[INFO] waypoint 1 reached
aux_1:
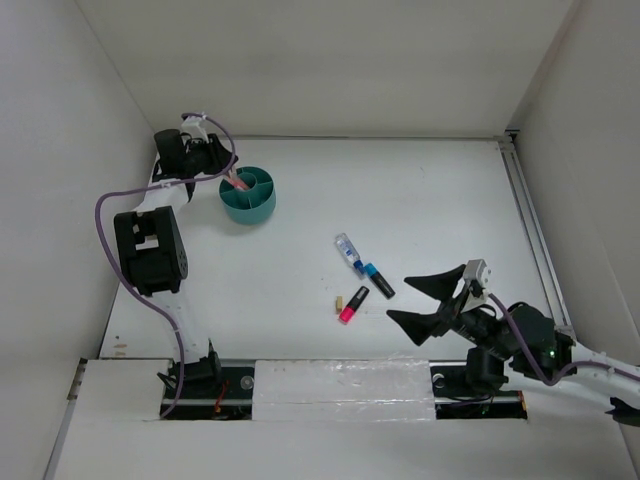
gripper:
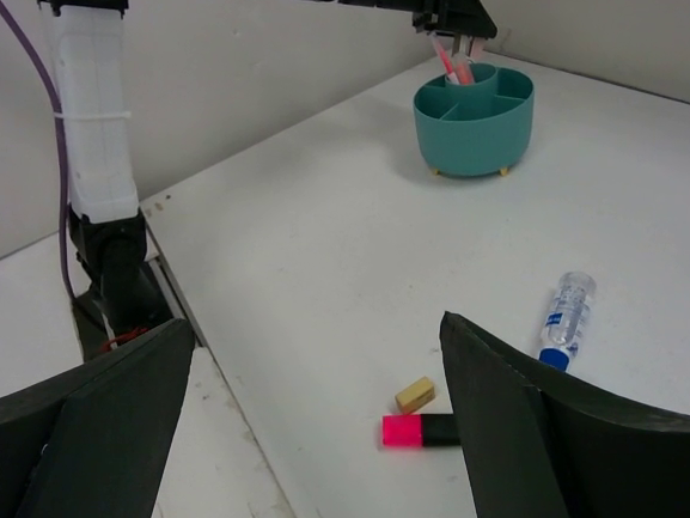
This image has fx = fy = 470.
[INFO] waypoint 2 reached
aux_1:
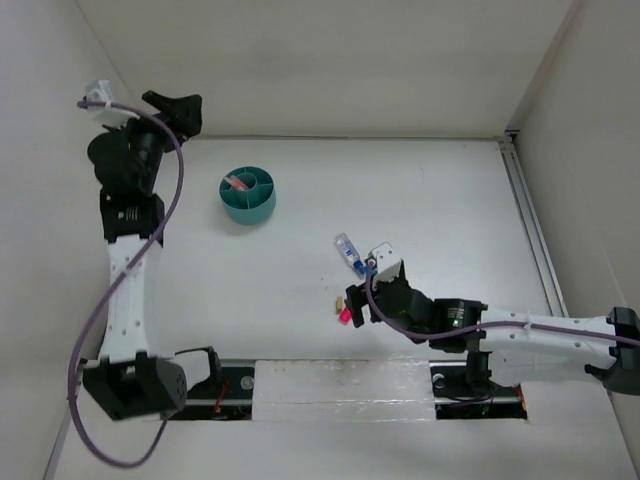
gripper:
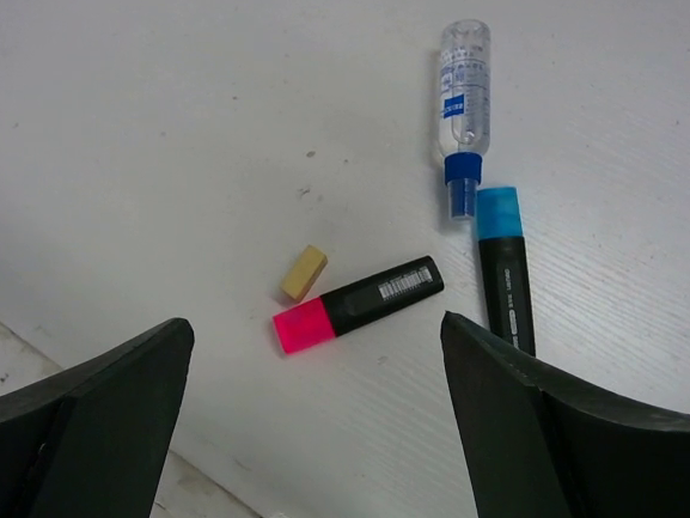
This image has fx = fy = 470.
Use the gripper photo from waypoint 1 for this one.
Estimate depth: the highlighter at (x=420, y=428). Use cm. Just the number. 38.0
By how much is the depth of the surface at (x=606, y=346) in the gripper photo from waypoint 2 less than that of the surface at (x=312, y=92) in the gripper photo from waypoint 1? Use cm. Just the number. 59.4
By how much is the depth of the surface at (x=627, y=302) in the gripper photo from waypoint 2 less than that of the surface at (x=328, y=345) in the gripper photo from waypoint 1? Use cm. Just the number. 18.9
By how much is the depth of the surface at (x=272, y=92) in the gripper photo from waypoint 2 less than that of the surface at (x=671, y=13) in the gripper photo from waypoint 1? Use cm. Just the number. 31.0
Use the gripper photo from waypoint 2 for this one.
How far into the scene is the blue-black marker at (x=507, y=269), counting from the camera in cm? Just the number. 28.2
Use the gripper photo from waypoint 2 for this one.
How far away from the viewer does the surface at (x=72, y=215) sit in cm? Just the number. 31.9
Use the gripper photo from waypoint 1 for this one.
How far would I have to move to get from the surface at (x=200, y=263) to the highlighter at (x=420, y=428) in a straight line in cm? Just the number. 37.4
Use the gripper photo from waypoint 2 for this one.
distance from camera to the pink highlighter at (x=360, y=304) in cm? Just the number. 28.3
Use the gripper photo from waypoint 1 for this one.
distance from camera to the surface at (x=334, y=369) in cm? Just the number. 45.7
